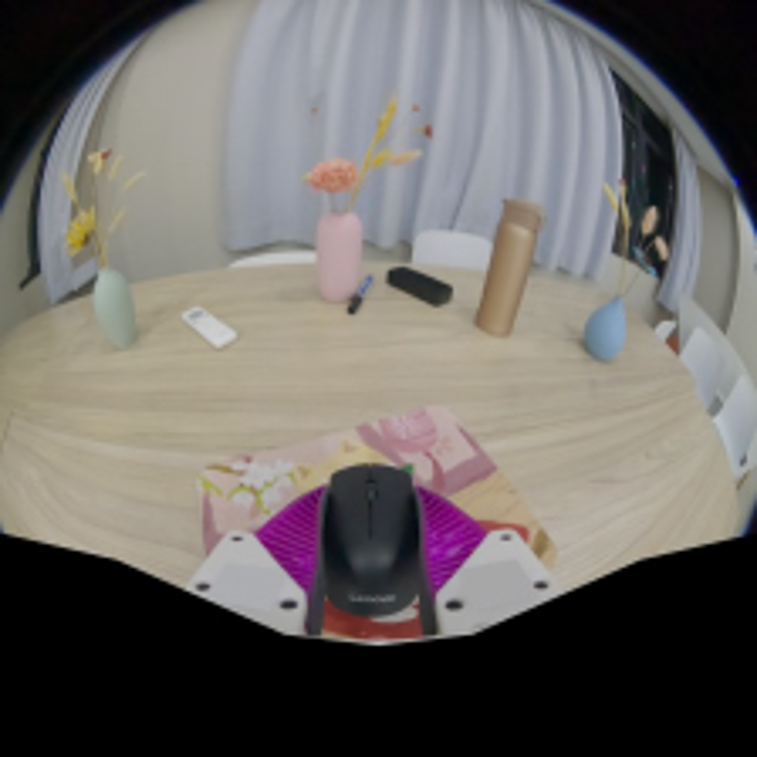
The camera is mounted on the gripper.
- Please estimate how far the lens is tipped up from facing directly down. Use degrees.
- ~49°.
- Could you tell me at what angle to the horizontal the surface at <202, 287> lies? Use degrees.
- ~0°.
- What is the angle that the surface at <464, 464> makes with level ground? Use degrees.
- ~0°.
